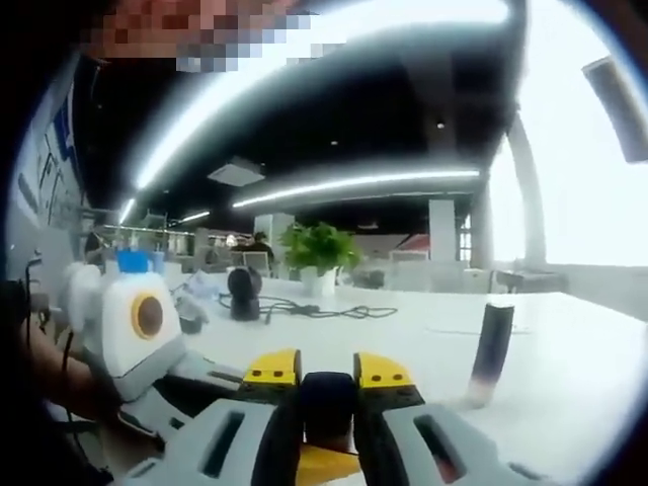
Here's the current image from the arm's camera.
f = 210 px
I'm trying to tell which is farther from the camera, the point at (501, 258) or the point at (454, 203).
point at (454, 203)

Estimate depth: the point at (488, 329). Give it in cm. Number only.
17

Nearer to camera: the point at (429, 160), or the point at (402, 185)?
point at (429, 160)

